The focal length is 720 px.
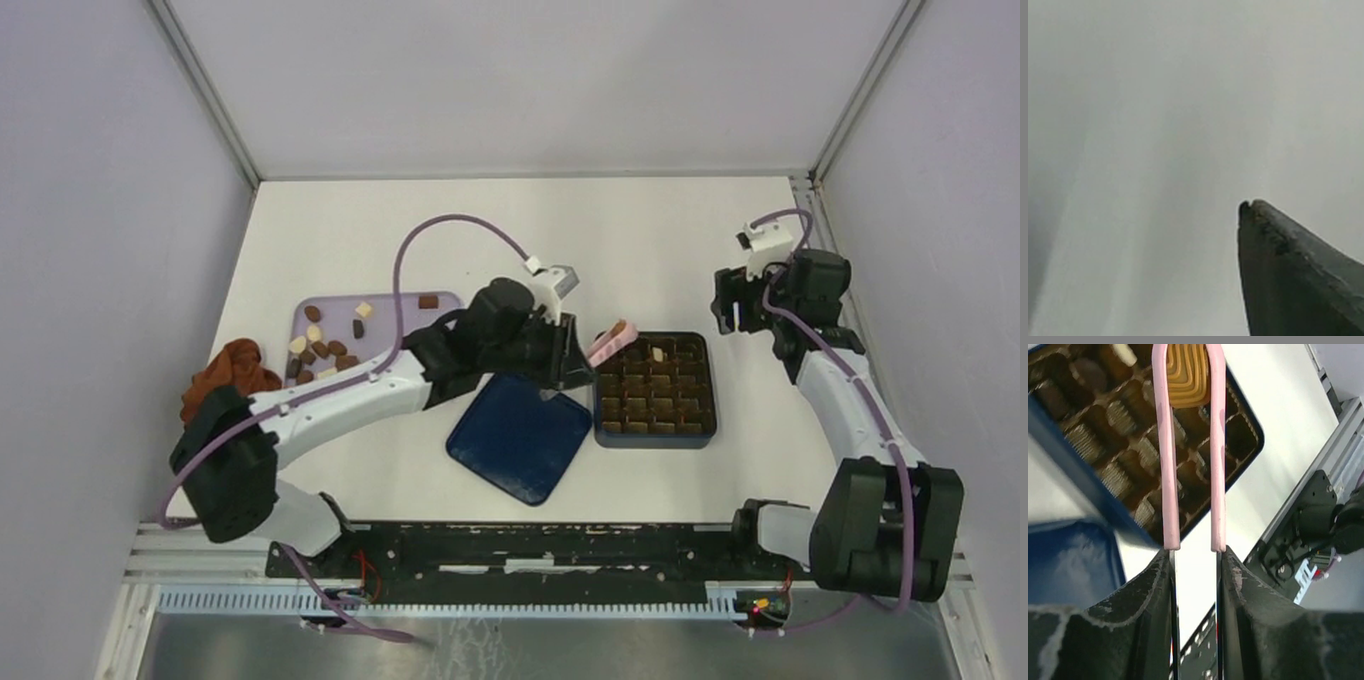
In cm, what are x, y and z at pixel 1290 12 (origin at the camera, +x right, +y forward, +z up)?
(3.7, 29.7, 6.4)

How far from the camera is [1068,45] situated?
0.28 m

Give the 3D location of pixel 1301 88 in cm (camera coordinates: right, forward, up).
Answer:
(4.1, 29.6, 3.2)

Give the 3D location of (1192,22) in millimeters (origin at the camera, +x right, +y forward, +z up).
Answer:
(-2, 289, 59)

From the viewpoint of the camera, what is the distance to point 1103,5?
0.28m

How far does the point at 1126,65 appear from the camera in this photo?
0.28 metres

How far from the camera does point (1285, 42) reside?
0.30m

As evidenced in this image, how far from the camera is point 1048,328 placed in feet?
0.88

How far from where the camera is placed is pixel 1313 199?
0.29m

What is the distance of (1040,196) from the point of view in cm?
27.2

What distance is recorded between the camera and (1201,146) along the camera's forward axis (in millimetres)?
286

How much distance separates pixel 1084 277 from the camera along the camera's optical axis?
0.27 m
